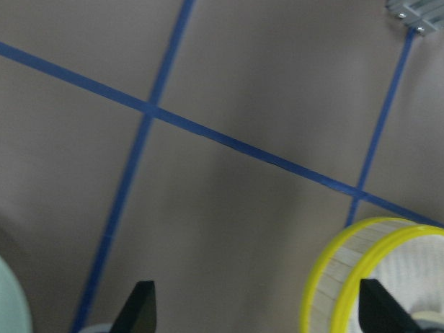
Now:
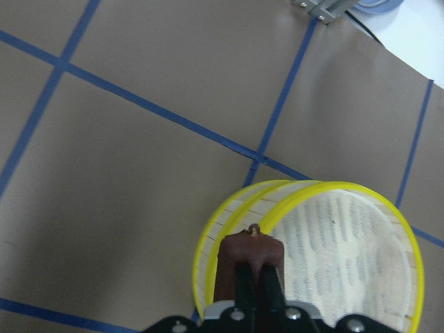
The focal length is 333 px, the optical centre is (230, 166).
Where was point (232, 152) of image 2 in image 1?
[331, 191]
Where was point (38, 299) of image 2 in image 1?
out of view
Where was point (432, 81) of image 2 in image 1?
out of view
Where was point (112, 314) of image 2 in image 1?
out of view
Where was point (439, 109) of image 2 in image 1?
out of view
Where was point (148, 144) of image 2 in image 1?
[245, 192]
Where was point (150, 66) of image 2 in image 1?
[243, 103]
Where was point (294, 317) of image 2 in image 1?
on the gripper
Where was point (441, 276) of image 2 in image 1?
out of view
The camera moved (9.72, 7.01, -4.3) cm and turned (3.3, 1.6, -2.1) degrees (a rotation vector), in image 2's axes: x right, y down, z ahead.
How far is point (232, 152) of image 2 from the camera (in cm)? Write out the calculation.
Same point in image 1: (331, 191)
Lens distortion: small
Without the rotation = (331, 191) rotated by (-3.3, -1.6, 2.1) degrees = (320, 214)
Disparity in x = 320 - 232 = 88 px
Pixels from centre = 320 - 230 = 90 px
Depth = (focal length * move right - pixels from centre * move ahead) / disparity = (333 * 9.72 - 90 * (-4.3)) / 88 = (3236.76 - (-387)) / 88 = 3623.76 / 88 = 41.2 cm
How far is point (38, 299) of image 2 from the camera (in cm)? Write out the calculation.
Same point in image 1: out of view, so can't triangulate
Depth by eye ≈ 33.3 cm
